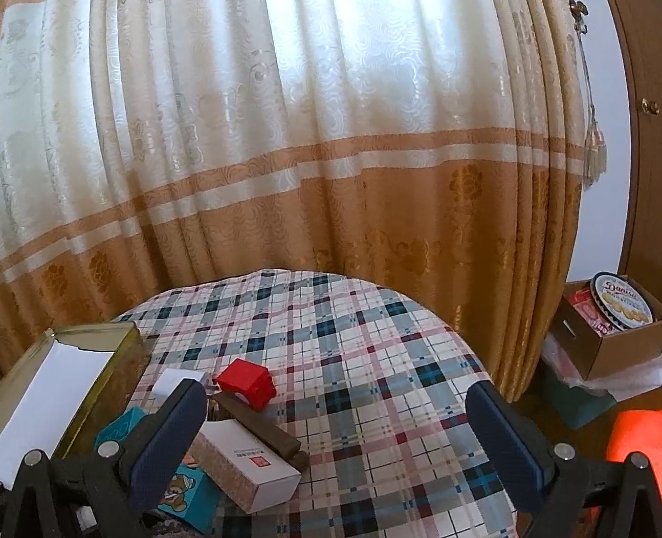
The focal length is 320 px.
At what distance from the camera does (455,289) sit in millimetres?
714

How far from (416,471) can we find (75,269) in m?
0.809

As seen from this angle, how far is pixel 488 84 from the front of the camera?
1.512 feet

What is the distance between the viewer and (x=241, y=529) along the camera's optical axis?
148 mm

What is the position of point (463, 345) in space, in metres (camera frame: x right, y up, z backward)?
(0.125, -0.071, -0.273)

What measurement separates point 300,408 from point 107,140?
544mm

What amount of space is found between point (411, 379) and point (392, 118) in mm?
465

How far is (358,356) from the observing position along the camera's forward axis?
0.963 feet

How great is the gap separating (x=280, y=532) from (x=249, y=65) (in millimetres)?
548

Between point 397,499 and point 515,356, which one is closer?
point 397,499

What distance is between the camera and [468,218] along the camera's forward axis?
2.093 feet

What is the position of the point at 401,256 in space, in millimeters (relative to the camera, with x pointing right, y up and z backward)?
(148, 27, -647)

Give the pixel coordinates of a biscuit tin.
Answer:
[621, 307]

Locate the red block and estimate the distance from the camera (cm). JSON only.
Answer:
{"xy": [247, 382], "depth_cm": 24.5}

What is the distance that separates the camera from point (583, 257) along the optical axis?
0.721 meters

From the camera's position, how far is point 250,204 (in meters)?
0.500

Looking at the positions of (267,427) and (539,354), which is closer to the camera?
(267,427)

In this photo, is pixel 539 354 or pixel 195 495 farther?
pixel 539 354

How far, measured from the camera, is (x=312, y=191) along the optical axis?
1.768ft
